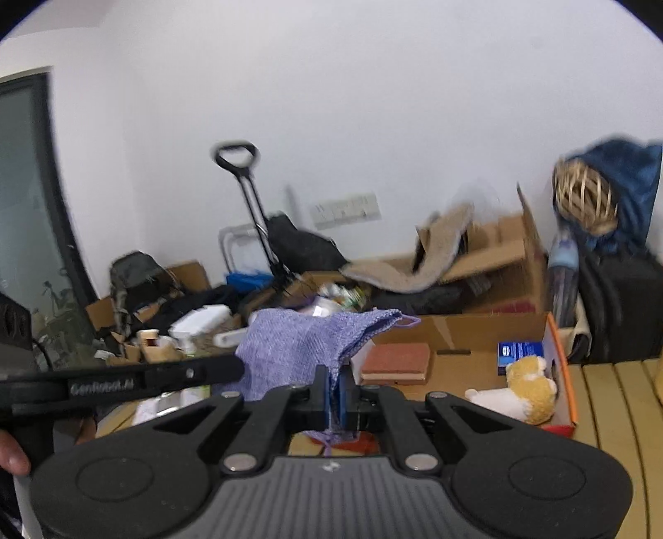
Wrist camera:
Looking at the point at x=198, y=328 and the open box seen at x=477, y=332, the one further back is the point at x=198, y=328.
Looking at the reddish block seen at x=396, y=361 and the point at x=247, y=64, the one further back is the point at x=247, y=64.
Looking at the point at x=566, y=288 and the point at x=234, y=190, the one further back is the point at x=234, y=190.
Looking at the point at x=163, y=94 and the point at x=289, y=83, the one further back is the point at x=163, y=94.
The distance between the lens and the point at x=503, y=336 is 43 cm.
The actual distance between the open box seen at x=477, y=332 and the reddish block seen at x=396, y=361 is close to 14 cm.
